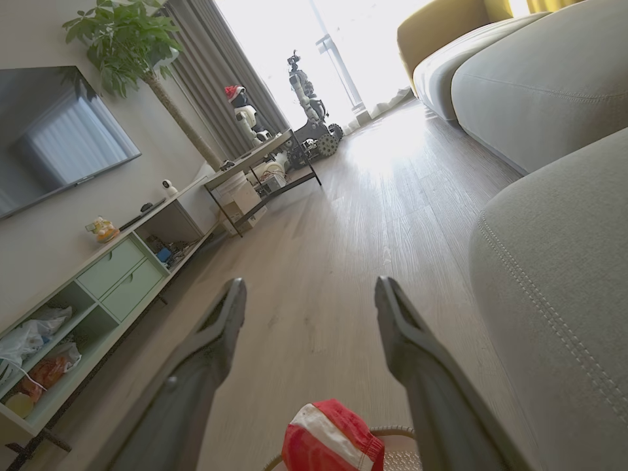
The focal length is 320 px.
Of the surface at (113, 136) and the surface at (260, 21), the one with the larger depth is the surface at (260, 21).
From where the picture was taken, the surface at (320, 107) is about 3.31 m away.
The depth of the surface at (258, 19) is 3.51 m.
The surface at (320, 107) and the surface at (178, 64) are 1.70 m apart.
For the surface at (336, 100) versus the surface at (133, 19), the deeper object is the surface at (336, 100).
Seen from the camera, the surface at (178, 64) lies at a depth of 3.57 m.
